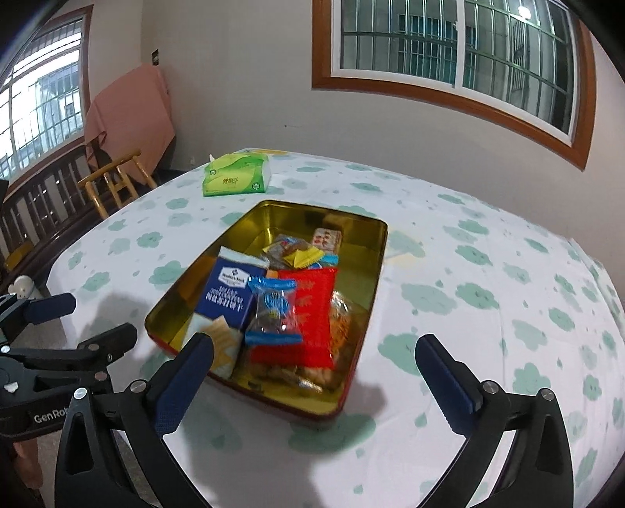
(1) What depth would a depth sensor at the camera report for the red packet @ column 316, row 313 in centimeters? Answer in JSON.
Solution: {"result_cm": 19.1}
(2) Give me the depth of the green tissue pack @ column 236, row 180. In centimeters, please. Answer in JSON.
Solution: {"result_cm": 43.0}
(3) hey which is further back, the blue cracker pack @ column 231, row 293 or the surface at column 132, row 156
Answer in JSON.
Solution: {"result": "surface at column 132, row 156"}
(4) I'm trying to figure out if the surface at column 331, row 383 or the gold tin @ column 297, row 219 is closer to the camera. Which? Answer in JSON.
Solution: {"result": "surface at column 331, row 383"}
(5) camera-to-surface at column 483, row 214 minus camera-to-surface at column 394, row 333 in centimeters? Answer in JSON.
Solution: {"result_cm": 20.4}
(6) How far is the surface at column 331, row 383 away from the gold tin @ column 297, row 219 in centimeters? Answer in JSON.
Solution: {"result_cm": 22.4}
